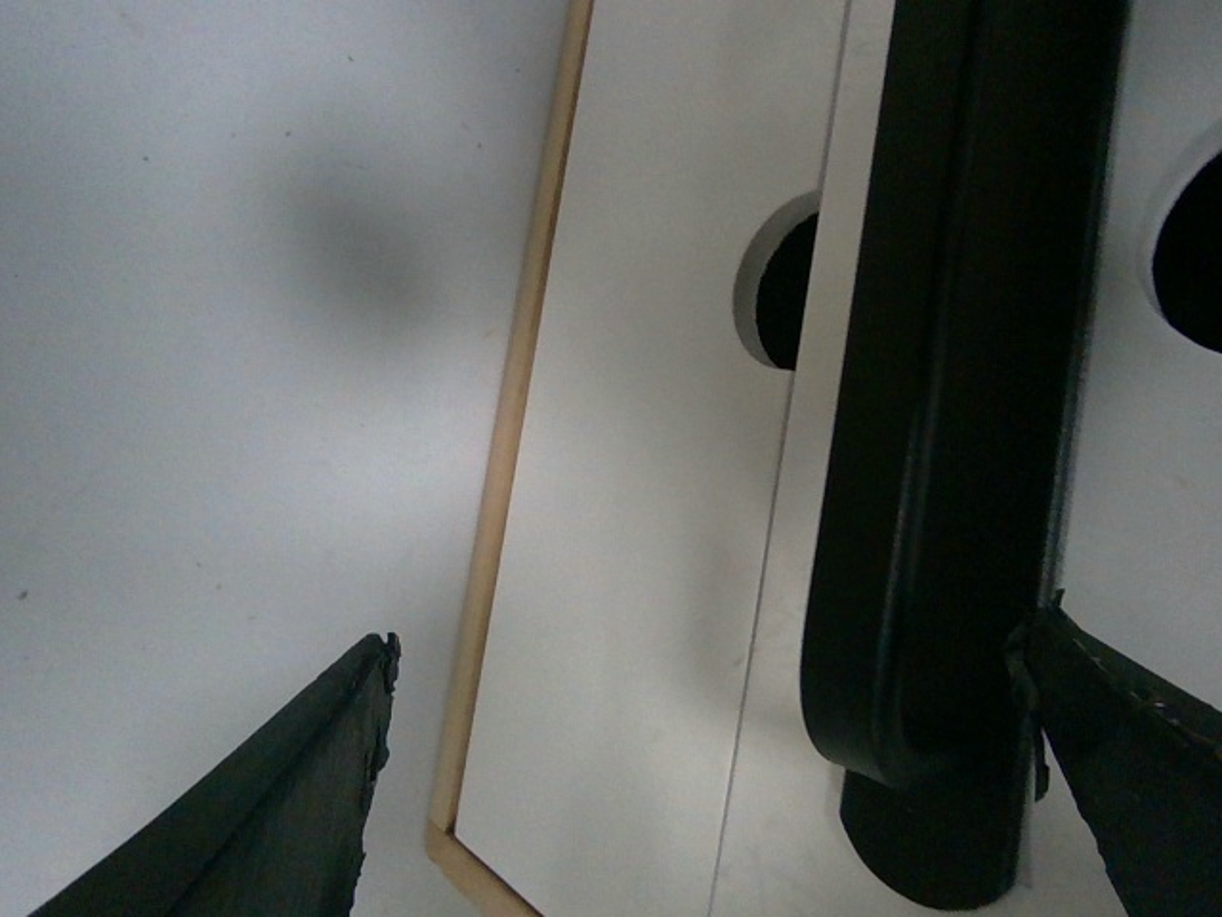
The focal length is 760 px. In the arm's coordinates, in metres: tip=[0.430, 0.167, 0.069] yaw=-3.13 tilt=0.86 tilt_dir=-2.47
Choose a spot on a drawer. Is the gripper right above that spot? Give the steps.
Drawer: at (1159, 459)
Where the gripper would land: (264, 522)
Error right in the image ~ 0.057 m
Error up in the image ~ 0.025 m
Image right, in the arm's axes = (cos(yaw), sin(yaw)) = (cos(-3.13), sin(-3.13)) = (-1.000, -0.012)
Image up, in the arm's axes = (-sin(yaw), cos(yaw)) = (0.012, -1.000)
Move = error right * image right + error up * image up = 0.057 * (-1.000, -0.012) + 0.025 * (0.012, -1.000) = (-0.057, -0.026) m
New position = tip + move = (0.430, 0.167) + (-0.057, -0.026) = (0.373, 0.141) m
Distance to move = sqrt((-0.057)**2 + (-0.026)**2) = 0.063 m
Lined up (within 0.02 m)? 0.063 >= 0.02, so no
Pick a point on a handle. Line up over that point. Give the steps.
Handle: at (953, 381)
Where the gripper would land: (264, 522)
Error right in the image ~ 0.030 m
Error up in the image ~ 0.035 m
Image right, in the arm's axes = (cos(yaw), sin(yaw)) = (cos(-3.13), sin(-3.13)) = (-1.000, -0.012)
Image up, in the arm's axes = (-sin(yaw), cos(yaw)) = (0.012, -1.000)
Move = error right * image right + error up * image up = 0.030 * (-1.000, -0.012) + 0.035 * (0.012, -1.000) = (-0.030, -0.035) m
New position = tip + move = (0.430, 0.167) + (-0.030, -0.035) = (0.400, 0.132) m
Distance to move = sqrt((-0.030)**2 + (-0.035)**2) = 0.046 m
Already lined up (within 0.02 m)? 0.046 >= 0.02, so no
